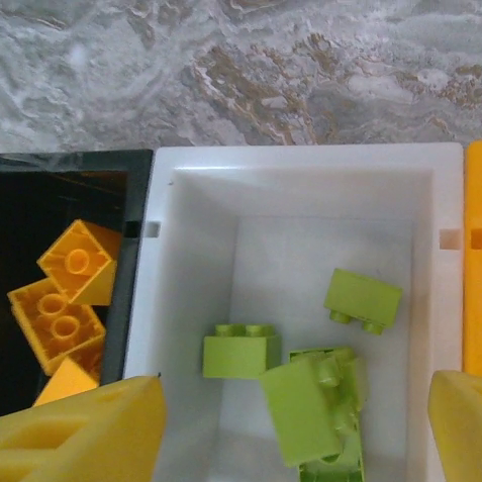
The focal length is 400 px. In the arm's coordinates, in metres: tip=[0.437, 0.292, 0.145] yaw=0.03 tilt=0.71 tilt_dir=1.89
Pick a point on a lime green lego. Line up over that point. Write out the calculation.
Lime green lego: at (241, 351)
Going straight down, the gripper lands at: (330, 373)
Offset right in the picture ≈ -0.048 m
Offset up in the picture ≈ 0.007 m
Picture right, in the arm's axes = (cos(yaw), sin(yaw)) = (cos(0.03), sin(0.03)) = (1.000, 0.030)
Picture up, in the arm's axes = (-sin(yaw), cos(yaw)) = (-0.030, 1.000)
Move = offset right × picture right + offset up × picture up = -0.048 × (1.000, 0.030) + 0.007 × (-0.030, 1.000) = (-0.048, 0.006) m
Goal = tip + move = (0.437, 0.292) + (-0.048, 0.006) = (0.389, 0.298) m
Distance to move = √((-0.048)² + 0.006²) = 0.048 m
Lined up before moving (within 0.02 m)? 0.048 ≥ 0.02, so no
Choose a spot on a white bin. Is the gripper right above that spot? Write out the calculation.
White bin: at (249, 229)
Going straight down, the gripper lands at: (330, 373)
Offset right in the picture ≈ -0.055 m
Offset up in the picture ≈ 0.074 m
Picture right, in the arm's axes = (cos(yaw), sin(yaw)) = (cos(0.03), sin(0.03)) = (1.000, 0.030)
Picture up, in the arm's axes = (-sin(yaw), cos(yaw)) = (-0.030, 1.000)
Move = offset right × picture right + offset up × picture up = -0.055 × (1.000, 0.030) + 0.074 × (-0.030, 1.000) = (-0.057, 0.072) m
Goal = tip + move = (0.437, 0.292) + (-0.057, 0.072) = (0.380, 0.364) m
Distance to move = √((-0.057)² + 0.072²) = 0.092 m
Lined up (within 0.02 m)? 0.092 ≥ 0.02, so no
